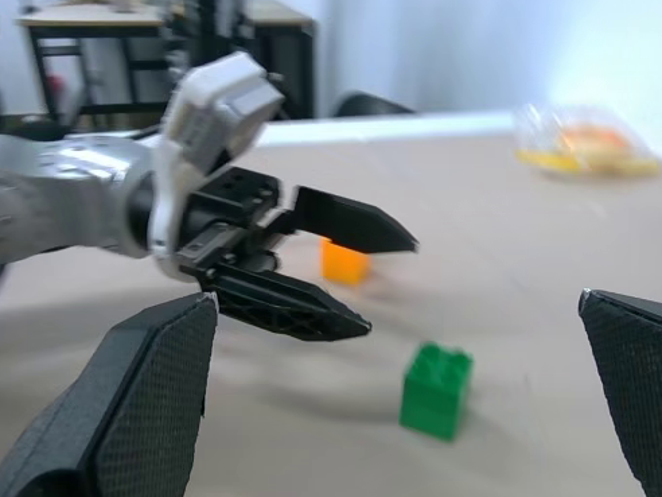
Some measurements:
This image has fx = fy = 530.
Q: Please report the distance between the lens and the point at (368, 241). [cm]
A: 30 centimeters
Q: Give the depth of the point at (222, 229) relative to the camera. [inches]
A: 10 inches
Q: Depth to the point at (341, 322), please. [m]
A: 0.22 meters
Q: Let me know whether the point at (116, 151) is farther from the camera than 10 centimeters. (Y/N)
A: Y
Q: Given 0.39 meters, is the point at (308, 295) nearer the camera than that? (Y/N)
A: Y
